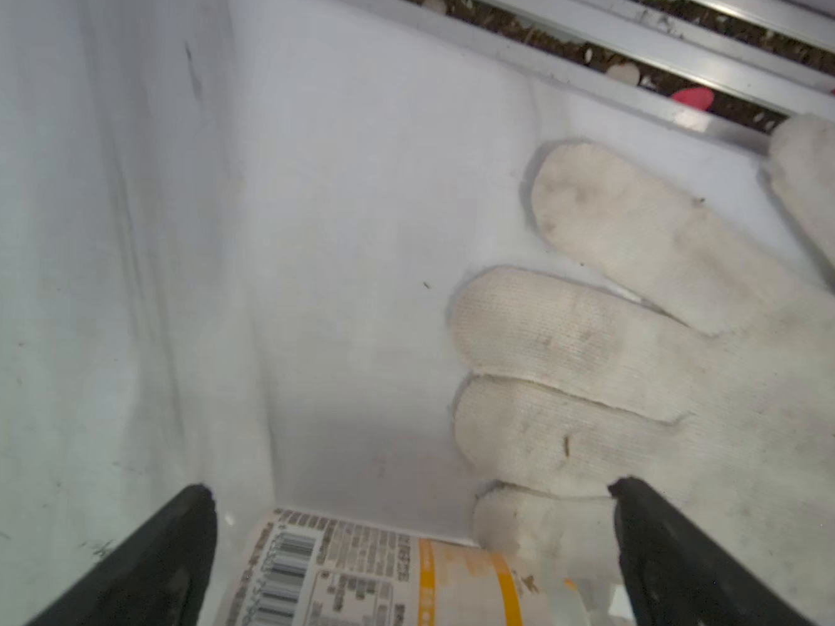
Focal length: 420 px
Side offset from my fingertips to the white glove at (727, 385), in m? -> Approximately 0.101 m to the right.
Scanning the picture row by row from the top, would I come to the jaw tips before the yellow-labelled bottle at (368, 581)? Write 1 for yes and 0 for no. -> 1.
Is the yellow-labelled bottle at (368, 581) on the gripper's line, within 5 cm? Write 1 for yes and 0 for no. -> 1
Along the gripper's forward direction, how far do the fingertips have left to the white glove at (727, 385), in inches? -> About 1.5 in along the axis.
